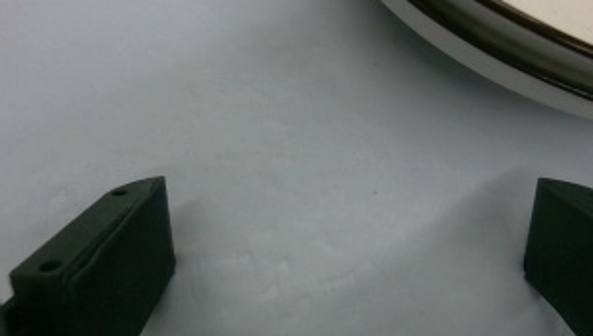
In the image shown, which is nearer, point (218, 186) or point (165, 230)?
point (165, 230)

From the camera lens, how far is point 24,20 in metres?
0.125

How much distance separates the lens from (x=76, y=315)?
0.060 m

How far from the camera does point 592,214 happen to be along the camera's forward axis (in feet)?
0.222

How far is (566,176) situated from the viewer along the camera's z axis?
0.341 ft

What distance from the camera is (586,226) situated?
6.8cm

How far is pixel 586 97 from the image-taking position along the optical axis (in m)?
0.074

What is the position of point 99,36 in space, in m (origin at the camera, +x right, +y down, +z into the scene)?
(-0.055, -0.037, 0.122)

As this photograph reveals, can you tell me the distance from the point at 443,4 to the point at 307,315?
71 mm

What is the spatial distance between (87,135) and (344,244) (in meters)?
0.072

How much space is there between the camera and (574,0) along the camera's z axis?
0.107 meters

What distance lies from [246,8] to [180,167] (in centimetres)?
4.9

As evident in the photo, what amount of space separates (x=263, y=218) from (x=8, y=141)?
7.0cm

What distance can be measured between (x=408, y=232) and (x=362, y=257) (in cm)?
1.3

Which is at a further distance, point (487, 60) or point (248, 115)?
point (248, 115)

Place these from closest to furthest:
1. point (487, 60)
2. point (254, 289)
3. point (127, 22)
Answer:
1. point (487, 60)
2. point (254, 289)
3. point (127, 22)

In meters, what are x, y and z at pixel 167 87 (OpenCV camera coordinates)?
(-0.035, -0.021, 0.117)

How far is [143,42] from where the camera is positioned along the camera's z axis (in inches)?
4.77

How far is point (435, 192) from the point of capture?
10.4cm

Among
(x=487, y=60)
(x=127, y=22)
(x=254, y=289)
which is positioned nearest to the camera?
(x=487, y=60)

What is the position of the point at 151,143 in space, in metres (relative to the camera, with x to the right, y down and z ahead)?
(-0.037, -0.006, 0.112)

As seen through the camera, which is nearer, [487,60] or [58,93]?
[487,60]
